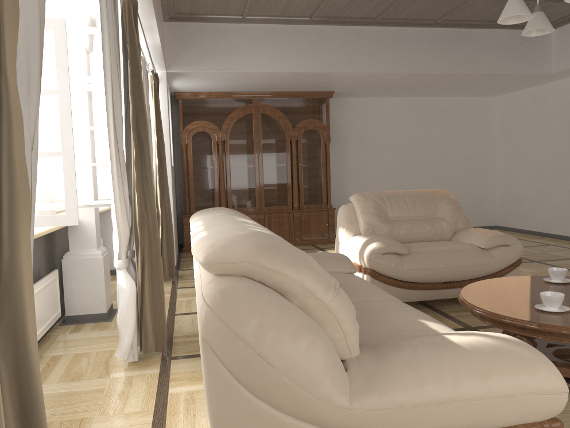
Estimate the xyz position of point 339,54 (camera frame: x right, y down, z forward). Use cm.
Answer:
(66, -193, 619)

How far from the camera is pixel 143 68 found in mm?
4697

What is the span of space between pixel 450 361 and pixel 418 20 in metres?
5.66

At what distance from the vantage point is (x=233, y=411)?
4.22 ft

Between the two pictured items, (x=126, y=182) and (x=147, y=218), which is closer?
(x=126, y=182)

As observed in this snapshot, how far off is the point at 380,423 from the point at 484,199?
826cm

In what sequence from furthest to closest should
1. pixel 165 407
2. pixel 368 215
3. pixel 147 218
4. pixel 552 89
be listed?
pixel 552 89 > pixel 368 215 > pixel 147 218 > pixel 165 407

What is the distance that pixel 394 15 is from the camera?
5.99 metres

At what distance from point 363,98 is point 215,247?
24.1 feet

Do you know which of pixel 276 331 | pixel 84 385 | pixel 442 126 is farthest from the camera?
pixel 442 126

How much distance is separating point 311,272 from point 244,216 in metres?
1.14

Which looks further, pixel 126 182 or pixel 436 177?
pixel 436 177

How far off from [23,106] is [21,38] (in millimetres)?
164

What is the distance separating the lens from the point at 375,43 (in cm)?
626

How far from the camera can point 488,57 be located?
656 centimetres

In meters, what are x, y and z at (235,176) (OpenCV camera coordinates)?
(-0.73, -0.56, 7.48)

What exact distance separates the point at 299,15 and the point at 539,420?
532 cm

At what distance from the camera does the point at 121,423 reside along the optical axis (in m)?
2.26

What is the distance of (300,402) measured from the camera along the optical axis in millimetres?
1293

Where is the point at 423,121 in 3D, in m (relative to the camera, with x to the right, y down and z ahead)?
(2.34, -1.56, 8.57)

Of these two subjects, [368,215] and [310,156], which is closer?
[368,215]

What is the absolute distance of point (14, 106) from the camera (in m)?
0.87

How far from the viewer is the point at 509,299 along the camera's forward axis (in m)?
2.62
